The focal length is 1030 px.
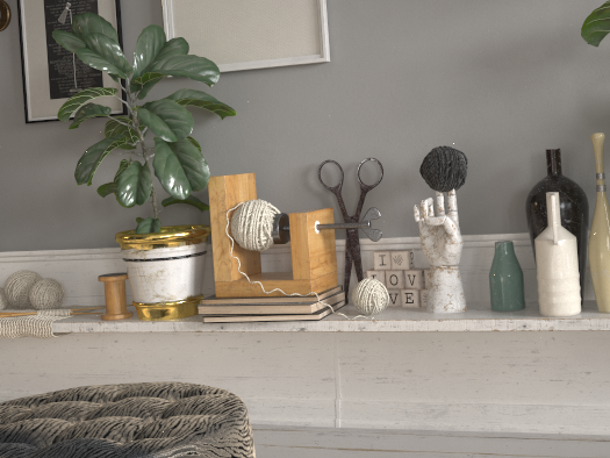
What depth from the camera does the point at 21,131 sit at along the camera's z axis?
12.4 ft

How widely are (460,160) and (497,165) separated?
192 millimetres

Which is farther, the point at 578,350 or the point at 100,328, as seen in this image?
the point at 100,328

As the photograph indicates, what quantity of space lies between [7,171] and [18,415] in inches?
63.1

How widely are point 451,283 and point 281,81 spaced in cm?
89

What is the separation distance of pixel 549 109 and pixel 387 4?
1.99ft

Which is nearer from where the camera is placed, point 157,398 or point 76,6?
point 157,398

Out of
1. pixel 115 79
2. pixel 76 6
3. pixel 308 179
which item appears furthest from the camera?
pixel 76 6

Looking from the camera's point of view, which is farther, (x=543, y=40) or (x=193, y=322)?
(x=193, y=322)

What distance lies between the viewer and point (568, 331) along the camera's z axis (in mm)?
3021

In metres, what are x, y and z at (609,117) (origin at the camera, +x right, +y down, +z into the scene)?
(0.88, -0.32, 2.91)

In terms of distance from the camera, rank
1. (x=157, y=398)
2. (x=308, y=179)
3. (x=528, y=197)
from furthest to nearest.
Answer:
(x=308, y=179), (x=528, y=197), (x=157, y=398)

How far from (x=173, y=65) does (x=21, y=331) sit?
3.37 ft

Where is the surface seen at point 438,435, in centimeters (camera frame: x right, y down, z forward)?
(41, 62, 314)

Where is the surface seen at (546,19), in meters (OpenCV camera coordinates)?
(0.71, -0.62, 2.96)

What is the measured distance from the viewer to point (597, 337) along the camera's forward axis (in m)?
2.99

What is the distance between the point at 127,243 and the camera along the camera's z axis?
3233mm

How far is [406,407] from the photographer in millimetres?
3245

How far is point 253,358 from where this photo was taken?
3.47 meters

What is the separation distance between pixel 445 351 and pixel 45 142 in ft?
5.29

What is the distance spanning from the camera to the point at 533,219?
286 cm

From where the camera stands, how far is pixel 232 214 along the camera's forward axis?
126 inches

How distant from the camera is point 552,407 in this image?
305cm
